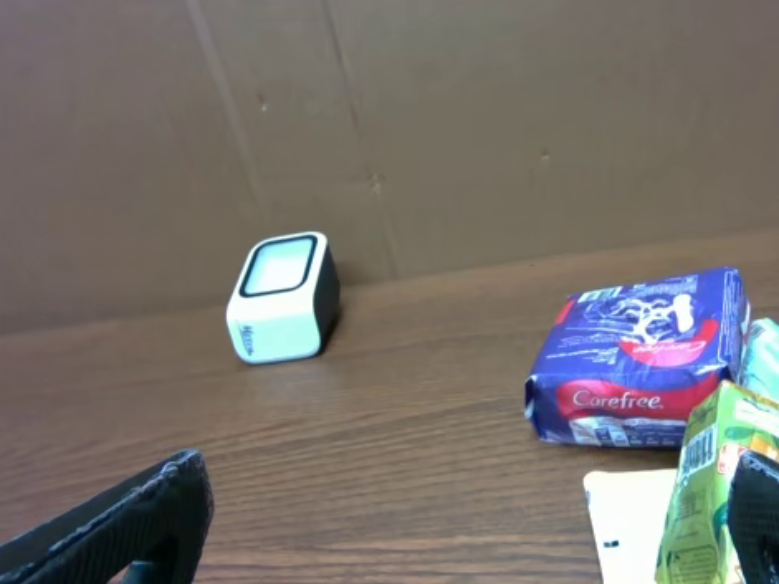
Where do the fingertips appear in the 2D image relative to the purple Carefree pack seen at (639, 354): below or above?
below
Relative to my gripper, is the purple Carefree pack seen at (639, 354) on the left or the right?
right
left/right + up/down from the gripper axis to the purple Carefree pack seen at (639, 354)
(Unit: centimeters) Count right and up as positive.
[10.0, -9.8]
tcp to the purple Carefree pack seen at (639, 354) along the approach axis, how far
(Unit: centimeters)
19.9
